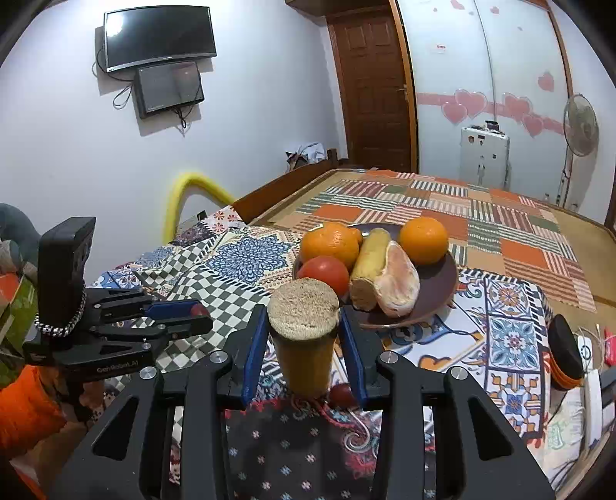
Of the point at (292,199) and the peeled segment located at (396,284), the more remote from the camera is the point at (292,199).
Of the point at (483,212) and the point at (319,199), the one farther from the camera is the point at (319,199).
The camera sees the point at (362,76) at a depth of 2.05 m.
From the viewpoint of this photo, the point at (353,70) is 2.06 m away.
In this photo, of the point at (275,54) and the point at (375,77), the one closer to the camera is the point at (275,54).
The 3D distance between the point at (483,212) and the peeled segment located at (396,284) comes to 0.85 m.
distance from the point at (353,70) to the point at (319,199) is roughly 2.19 m
